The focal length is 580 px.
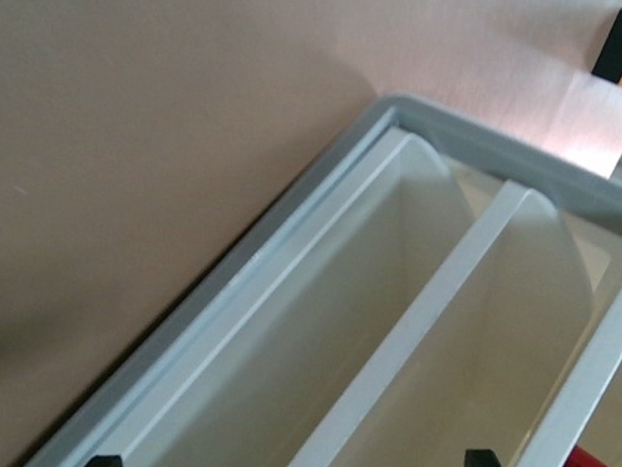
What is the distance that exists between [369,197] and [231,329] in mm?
88

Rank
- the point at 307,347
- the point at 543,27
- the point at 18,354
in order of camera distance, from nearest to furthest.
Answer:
the point at 18,354
the point at 307,347
the point at 543,27

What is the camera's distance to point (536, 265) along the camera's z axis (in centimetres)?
28.3

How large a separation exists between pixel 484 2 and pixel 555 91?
26.6 cm

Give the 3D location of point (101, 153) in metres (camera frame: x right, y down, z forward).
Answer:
(-0.064, -0.024, 0.179)

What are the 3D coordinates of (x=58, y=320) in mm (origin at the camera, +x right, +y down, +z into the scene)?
(-86, 30, 199)

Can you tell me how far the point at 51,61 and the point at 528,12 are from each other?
347mm

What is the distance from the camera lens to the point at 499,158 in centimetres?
25.6

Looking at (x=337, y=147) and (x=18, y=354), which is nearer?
(x=18, y=354)

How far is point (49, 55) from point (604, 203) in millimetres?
213

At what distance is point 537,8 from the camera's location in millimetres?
406

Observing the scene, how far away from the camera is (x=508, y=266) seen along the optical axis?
297mm

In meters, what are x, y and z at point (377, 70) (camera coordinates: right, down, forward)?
(0.032, -0.079, 0.280)

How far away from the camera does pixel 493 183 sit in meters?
0.266

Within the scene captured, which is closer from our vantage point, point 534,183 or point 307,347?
point 534,183

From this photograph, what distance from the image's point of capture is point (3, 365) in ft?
0.622

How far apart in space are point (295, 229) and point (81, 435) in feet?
0.386

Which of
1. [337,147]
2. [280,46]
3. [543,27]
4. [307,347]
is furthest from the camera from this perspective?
[543,27]

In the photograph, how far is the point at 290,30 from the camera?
218mm

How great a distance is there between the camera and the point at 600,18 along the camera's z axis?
0.554 metres

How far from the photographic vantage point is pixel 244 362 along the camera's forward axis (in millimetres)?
255

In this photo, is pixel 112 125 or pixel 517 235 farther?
pixel 517 235

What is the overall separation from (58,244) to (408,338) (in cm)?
12.7
